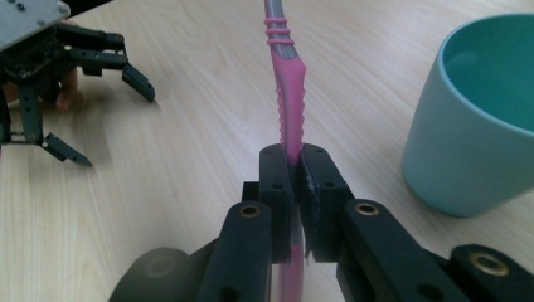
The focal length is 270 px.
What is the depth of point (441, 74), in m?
0.129
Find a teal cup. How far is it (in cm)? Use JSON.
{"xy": [470, 126], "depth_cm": 12.1}
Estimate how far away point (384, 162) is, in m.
0.219
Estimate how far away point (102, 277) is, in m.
0.200
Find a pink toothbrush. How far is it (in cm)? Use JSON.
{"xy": [289, 118], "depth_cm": 9.6}
